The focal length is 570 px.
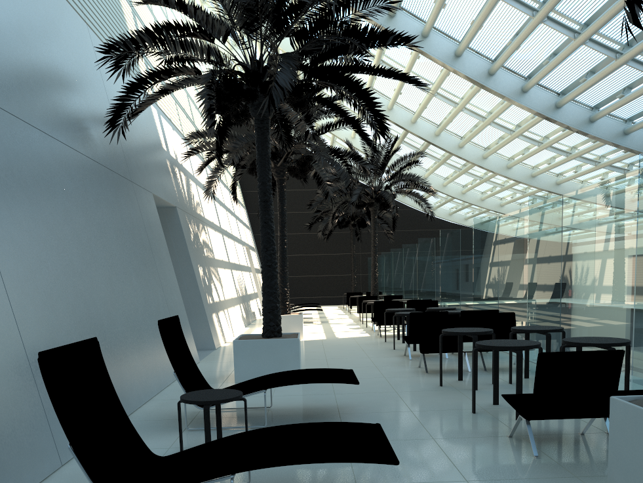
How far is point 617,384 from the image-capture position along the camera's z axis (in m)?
4.59

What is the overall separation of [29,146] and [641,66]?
38.6 feet

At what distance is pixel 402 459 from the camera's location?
4.54 metres

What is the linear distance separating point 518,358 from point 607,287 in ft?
7.50

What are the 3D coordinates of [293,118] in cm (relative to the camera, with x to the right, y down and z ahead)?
(-51, -221, 1111)

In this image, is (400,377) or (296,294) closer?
(400,377)

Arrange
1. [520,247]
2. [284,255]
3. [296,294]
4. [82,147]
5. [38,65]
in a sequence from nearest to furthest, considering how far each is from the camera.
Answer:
[38,65]
[82,147]
[520,247]
[284,255]
[296,294]

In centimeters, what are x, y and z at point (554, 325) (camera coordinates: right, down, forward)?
(353, 125, 857)

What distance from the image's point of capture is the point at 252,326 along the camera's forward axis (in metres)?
19.3

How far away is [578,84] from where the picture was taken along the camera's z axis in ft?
48.6

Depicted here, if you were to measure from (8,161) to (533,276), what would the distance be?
6.93m

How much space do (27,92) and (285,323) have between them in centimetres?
906

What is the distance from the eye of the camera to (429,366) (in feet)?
31.0

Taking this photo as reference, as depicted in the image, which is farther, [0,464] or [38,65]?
[38,65]

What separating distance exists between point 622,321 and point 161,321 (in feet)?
17.7

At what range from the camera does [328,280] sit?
33732mm

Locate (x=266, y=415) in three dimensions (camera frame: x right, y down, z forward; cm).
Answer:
(-57, 178, 568)

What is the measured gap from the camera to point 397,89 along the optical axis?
1947 cm

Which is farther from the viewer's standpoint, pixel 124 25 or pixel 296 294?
pixel 296 294

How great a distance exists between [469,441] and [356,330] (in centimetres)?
1172

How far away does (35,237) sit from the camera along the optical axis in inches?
218

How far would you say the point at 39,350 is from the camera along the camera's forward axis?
4882 millimetres

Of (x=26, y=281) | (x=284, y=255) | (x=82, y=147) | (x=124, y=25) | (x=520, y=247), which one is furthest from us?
(x=284, y=255)
